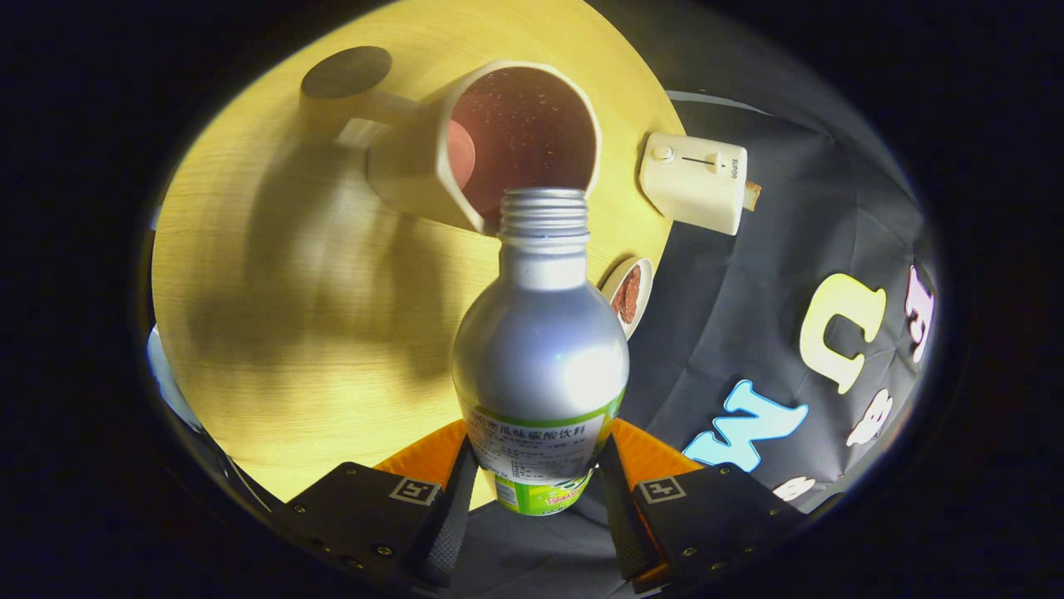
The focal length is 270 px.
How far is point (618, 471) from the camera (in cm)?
8.6
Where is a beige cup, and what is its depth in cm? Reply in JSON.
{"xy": [526, 136], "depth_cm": 13.9}
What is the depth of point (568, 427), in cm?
8.1
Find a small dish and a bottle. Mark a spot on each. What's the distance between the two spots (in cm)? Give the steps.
Small dish: pixel (618, 275), depth ~ 38.8 cm
Bottle: pixel (541, 346), depth ~ 7.4 cm
Gap across the image ~ 13.7 cm
Depth gap = 38.8 - 7.4 = 31.4 cm
Distance = sqrt(gap across the image**2 + depth gap**2) = sqrt(13.7**2 + 31.4**2) = 34.3 cm
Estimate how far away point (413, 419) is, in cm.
23.3
